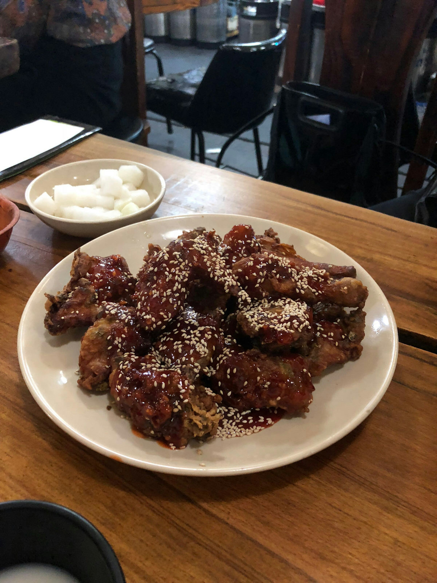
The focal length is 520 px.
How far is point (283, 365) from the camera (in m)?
0.360
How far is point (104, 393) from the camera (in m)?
0.362
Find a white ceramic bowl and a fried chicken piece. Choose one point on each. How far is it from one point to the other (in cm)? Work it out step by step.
White ceramic bowl: pixel (88, 177), depth ≈ 58.4 cm
Fried chicken piece: pixel (295, 282), depth ≈ 40.2 cm
Gap across the image ≈ 23.7 cm
Depth gap = 58.4 - 40.2 = 18.2 cm
Total distance = sqrt(gap across the image^2 + depth gap^2) = sqrt(23.7^2 + 18.2^2) = 29.9 cm
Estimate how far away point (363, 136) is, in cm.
80.8
